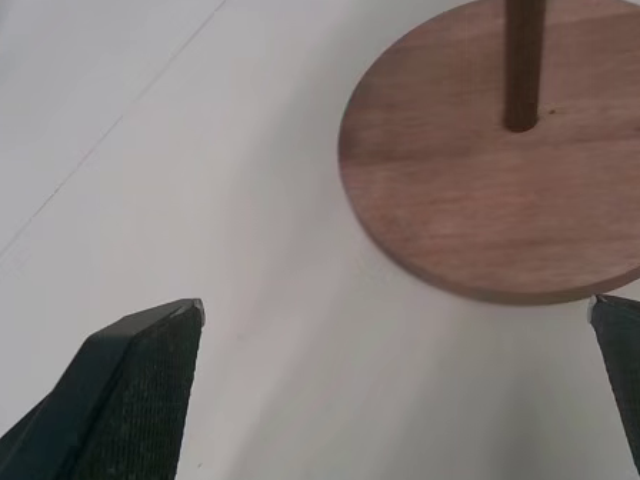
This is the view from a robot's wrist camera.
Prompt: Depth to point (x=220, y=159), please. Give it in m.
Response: I'd say 0.254 metres.

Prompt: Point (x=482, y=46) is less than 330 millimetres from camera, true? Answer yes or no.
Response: Yes

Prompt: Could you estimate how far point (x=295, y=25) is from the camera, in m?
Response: Estimated at 0.285 metres.

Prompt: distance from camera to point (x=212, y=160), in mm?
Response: 255 millimetres, roughly.

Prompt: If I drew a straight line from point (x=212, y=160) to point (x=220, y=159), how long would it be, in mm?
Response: I'd say 4 millimetres.

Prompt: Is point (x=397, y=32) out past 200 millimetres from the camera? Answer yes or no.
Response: Yes

